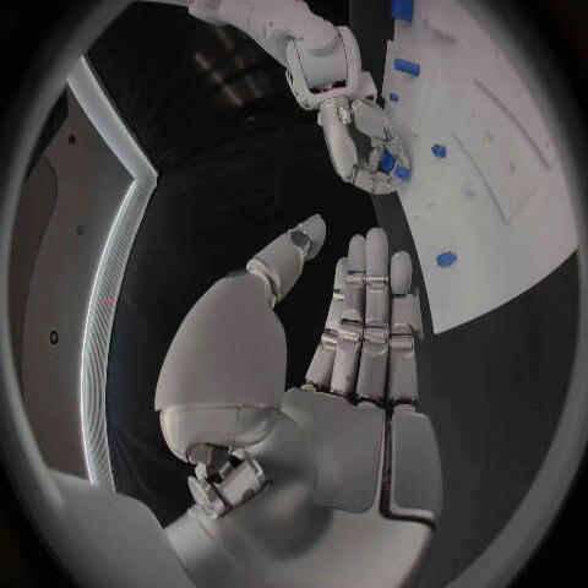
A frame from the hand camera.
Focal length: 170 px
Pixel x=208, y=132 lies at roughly 1.056 m from the camera.
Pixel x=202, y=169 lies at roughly 1.090 m from the camera.
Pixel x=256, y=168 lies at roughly 0.989 m from the camera.
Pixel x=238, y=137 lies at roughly 1.146 m from the camera.
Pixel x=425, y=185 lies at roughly 0.198 m from the camera.
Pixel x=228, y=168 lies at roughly 1.037 m from the camera.
